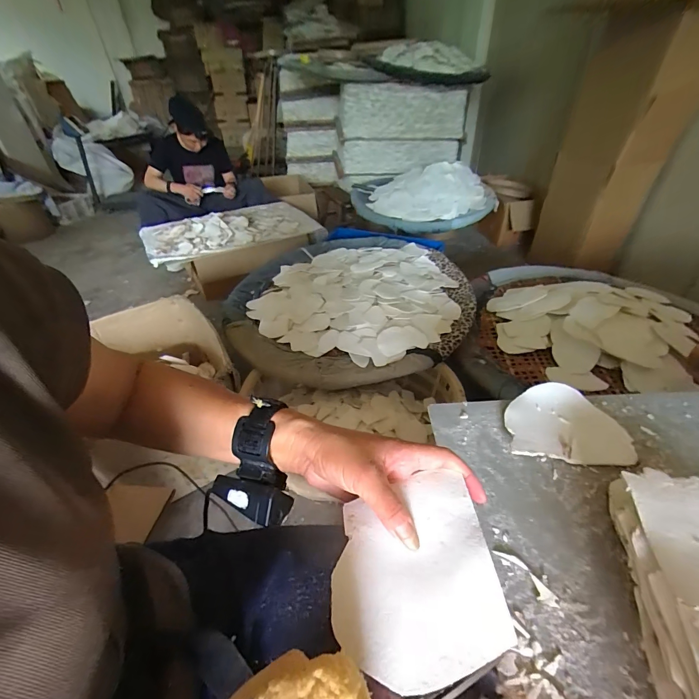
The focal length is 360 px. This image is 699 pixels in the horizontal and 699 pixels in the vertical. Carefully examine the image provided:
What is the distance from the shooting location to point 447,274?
4.473ft

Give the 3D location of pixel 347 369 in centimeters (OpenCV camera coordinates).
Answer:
(-0.6, 5.6, 100.5)

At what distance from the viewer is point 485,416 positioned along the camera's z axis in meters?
0.515

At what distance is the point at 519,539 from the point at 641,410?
28.9 cm

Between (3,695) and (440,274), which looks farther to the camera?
(440,274)

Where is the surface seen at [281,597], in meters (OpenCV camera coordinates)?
(-0.072, 0.263, 0.376)

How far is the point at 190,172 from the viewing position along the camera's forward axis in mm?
2435

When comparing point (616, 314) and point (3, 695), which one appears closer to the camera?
point (3, 695)

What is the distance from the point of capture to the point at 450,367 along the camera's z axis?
1.010m

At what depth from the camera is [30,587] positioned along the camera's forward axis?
0.158m

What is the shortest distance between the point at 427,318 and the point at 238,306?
2.267 feet

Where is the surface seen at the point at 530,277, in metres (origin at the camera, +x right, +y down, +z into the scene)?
(0.697, -0.276, 1.367)

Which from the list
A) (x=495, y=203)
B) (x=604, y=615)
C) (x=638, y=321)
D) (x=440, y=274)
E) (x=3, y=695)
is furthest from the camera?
(x=495, y=203)

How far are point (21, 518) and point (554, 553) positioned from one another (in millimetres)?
447

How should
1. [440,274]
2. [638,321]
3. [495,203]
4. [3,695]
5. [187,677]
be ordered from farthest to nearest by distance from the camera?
[495,203] > [440,274] > [638,321] > [187,677] > [3,695]

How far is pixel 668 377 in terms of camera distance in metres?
0.843

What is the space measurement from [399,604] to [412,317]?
927 millimetres

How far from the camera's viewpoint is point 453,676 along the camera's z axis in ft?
0.680

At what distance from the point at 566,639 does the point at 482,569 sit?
177 mm

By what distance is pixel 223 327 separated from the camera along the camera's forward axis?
1231 mm

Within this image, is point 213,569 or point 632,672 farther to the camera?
point 213,569

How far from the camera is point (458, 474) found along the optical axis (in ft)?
0.968

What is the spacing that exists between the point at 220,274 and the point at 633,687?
80.91 inches
